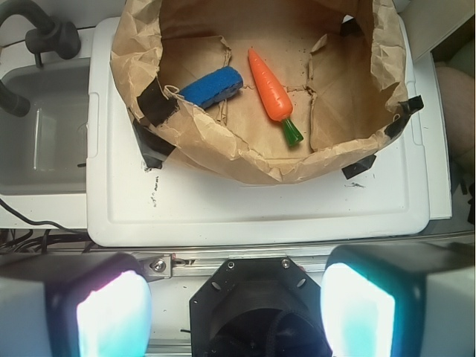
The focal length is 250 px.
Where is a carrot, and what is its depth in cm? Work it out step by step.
Position in the image: (270, 91)
Edge pixels: (255, 51), (294, 145)
Apparent size = sqrt((294 - 255)^2 + (145 - 51)^2) = 102 px
Actual size ≈ 12.2 cm
Distance from the camera = focal length * actual size / apparent size = 250 * 12.2 / 102 = 29.9 cm
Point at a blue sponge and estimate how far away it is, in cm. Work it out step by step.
Position in the image: (212, 86)
Edge pixels: (205, 75), (219, 101)
Apparent size = sqrt((219 - 205)^2 + (101 - 75)^2) = 30 px
Actual size ≈ 3.3 cm
Distance from the camera = focal length * actual size / apparent size = 250 * 3.3 / 30 = 27.5 cm
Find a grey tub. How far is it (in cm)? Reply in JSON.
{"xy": [37, 134], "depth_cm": 35.3}
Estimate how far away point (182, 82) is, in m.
0.297
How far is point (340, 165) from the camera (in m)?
0.175
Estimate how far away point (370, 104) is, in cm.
27.4
